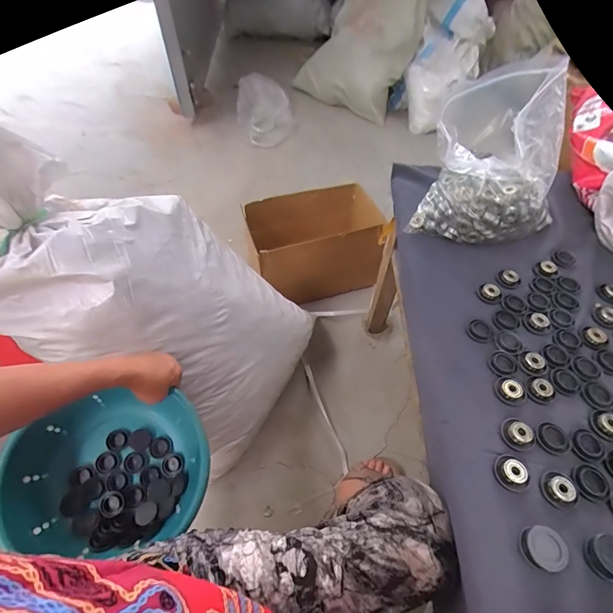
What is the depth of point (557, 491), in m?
0.34
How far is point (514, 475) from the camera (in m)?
0.34
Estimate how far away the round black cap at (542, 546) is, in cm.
31.2
